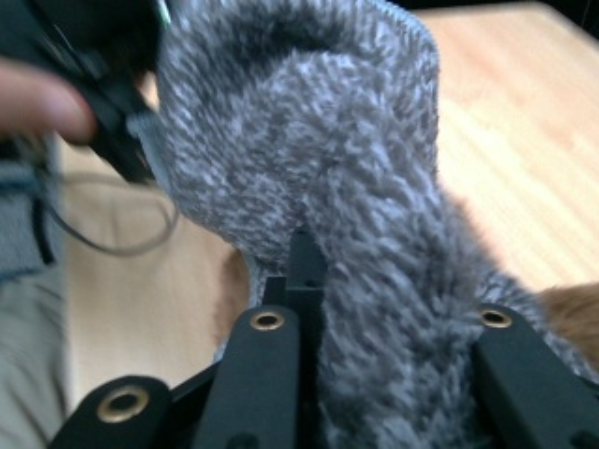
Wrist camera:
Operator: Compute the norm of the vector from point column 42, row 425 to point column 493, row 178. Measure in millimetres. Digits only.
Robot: 371
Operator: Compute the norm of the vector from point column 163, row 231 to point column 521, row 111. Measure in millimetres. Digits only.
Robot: 345
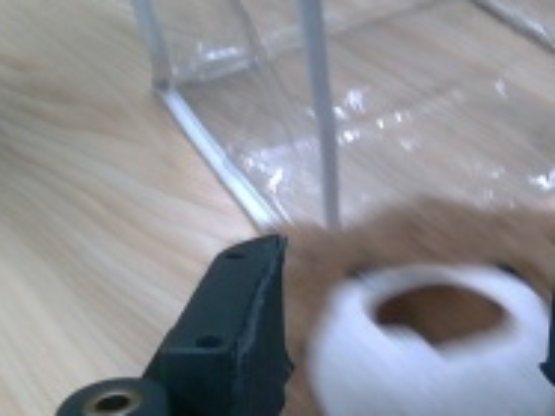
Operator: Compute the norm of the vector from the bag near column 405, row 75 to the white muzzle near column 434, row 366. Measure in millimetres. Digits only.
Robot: 302
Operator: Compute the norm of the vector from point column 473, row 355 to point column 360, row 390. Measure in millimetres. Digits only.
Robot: 28
